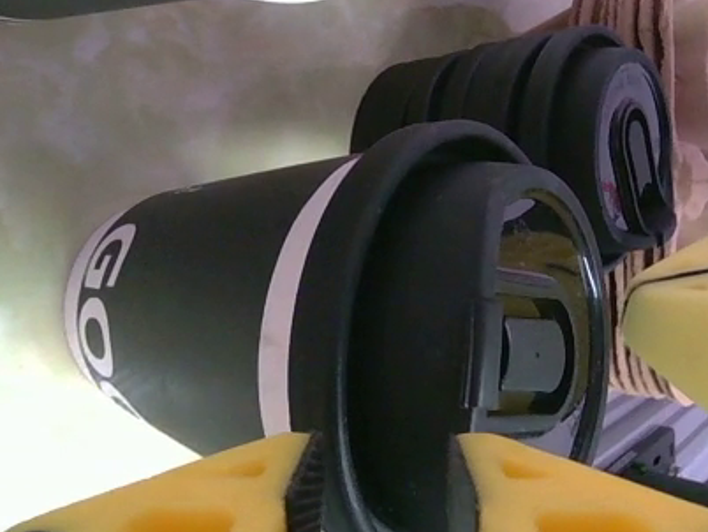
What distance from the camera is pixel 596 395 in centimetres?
14.9

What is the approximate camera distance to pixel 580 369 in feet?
0.470

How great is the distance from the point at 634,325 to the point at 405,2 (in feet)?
0.610

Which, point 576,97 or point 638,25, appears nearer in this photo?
point 576,97

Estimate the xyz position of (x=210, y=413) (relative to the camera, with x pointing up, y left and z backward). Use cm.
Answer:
(-2.8, 2.7, -13.5)

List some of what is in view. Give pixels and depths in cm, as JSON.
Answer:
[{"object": "round black lid", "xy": [430, 312], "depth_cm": 10.6}]

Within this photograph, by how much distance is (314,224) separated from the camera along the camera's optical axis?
0.117 meters

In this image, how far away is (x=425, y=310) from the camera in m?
0.107

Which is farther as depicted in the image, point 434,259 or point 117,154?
point 117,154

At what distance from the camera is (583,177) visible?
0.212 m

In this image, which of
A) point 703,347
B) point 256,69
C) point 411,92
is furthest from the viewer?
point 411,92

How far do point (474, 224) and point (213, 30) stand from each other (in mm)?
144

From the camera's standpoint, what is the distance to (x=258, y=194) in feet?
0.460

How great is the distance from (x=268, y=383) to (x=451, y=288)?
0.035 meters

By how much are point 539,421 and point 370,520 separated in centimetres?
4.0

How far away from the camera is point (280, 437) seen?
0.090 meters

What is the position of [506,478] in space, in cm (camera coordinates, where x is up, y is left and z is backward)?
(-2.3, -1.7, -7.7)

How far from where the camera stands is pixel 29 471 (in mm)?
187
